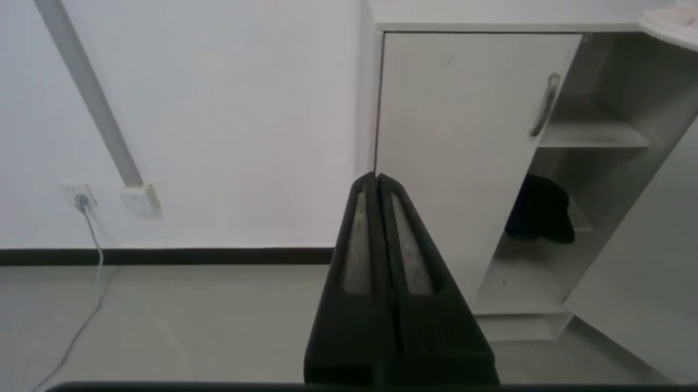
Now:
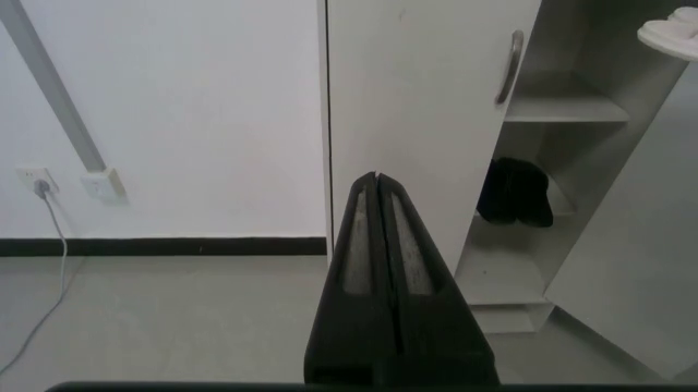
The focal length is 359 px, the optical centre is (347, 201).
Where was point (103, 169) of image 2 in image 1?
[140, 184]
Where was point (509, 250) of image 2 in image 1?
[528, 262]
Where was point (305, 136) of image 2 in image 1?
[336, 154]
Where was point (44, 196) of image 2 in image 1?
[83, 210]
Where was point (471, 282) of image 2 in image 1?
[492, 293]
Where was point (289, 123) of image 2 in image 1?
[321, 142]
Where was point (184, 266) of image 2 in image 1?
[214, 275]
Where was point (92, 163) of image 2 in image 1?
[130, 179]
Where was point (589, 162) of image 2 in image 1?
[609, 182]
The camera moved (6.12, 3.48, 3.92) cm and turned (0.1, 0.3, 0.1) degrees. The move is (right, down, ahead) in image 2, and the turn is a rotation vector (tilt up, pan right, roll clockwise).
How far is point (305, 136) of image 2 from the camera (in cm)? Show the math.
In image 1: (336, 154)
Lens distortion: small
With the camera's turn undone = (336, 154) rotated by (-0.1, -0.3, -0.1) degrees = (334, 155)
Shift in x = 334 − 305 = 29 px
Pixels from centre = 334 − 347 = -13 px
Depth = (focal length × move right − pixels from centre × move ahead) ÷ shift = (359 × 6.12 − (-13) × 3.92) ÷ 29 = (2197.08 − (-50.96)) ÷ 29 = 2248.04 ÷ 29 = 77.5 cm
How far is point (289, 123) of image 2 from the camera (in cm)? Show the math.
In image 1: (321, 142)
Lens distortion: small
With the camera's turn undone = (321, 142) rotated by (-0.1, -0.3, -0.1) degrees = (319, 143)
Shift in x = 319 − 289 = 30 px
Pixels from centre = 319 − 347 = -28 px
Depth = (focal length × move right − pixels from centre × move ahead) ÷ shift = (359 × 6.12 − (-28) × 3.92) ÷ 30 = (2197.08 − (-109.76)) ÷ 30 = 2306.84 ÷ 30 = 76.9 cm
